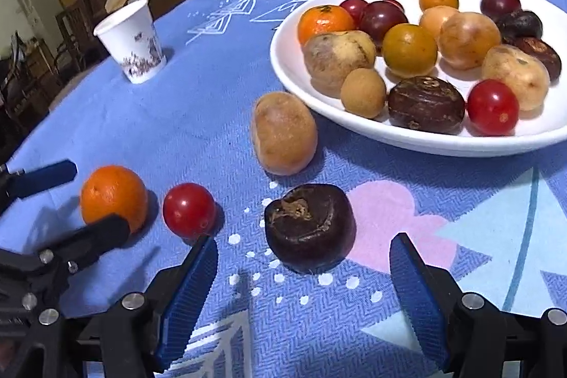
If paint floods the photo upward from the bottom, does the tan fruit near (284, 133) stay clear of it longer than the orange near (114, 199)? -> Yes
Measuring how far the tomato near (189, 210) is from the tan fruit near (284, 133), with the tape's end hooked on the tan fruit near (284, 133), which way does the tape run across the photo: left or right? -> Left
Reading the image from its left edge, does the dark brown fruit near (309, 227) come later than the orange near (114, 199)? -> Yes
If this photo were mirrored horizontally, which would appear on the right, the tomato near (189, 210) or the tan fruit near (284, 133)? -> The tomato
On the horizontal interval spanning the centers of the orange near (114, 199) and the dark brown fruit near (309, 227), which end, left or right, is the dark brown fruit near (309, 227) at? -> Right
